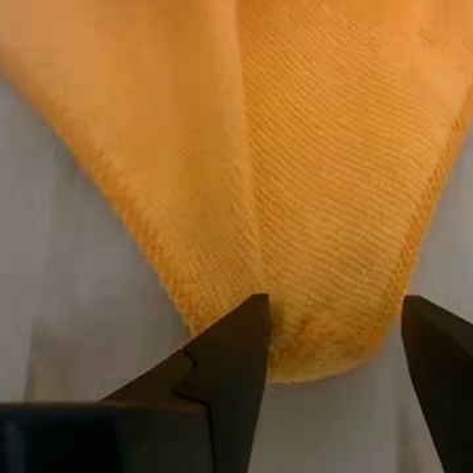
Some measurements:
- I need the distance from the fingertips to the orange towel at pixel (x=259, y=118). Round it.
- 5 centimetres
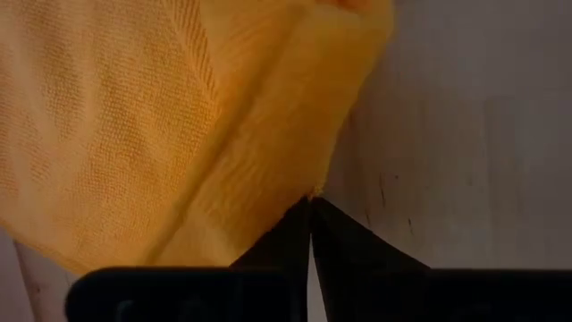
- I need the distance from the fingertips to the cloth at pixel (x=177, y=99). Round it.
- 7 centimetres
